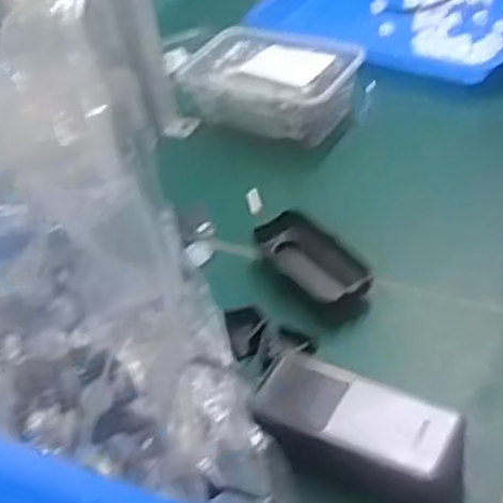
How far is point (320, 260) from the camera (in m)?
0.62
